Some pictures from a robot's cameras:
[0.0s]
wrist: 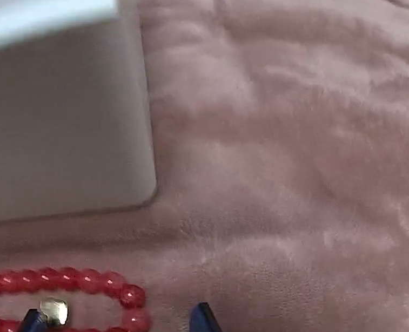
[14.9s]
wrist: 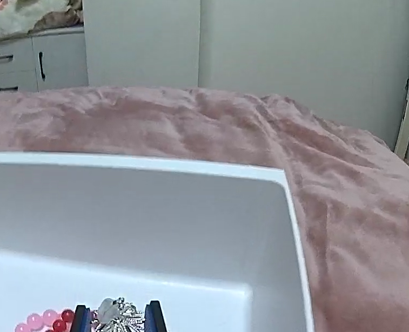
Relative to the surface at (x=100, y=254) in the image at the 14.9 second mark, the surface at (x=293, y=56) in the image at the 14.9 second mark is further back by 0.875 m.
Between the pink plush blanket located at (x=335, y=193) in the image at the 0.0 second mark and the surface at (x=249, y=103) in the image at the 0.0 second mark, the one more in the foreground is the pink plush blanket located at (x=335, y=193) in the image at the 0.0 second mark.
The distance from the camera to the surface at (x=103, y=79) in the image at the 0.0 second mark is 0.078 m.
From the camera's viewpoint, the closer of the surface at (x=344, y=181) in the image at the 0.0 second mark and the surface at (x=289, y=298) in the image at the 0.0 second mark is the surface at (x=289, y=298) in the image at the 0.0 second mark.
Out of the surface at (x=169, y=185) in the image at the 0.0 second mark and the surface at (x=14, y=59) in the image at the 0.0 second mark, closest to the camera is the surface at (x=14, y=59) in the image at the 0.0 second mark.
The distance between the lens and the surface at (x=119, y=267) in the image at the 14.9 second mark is 0.246 m.
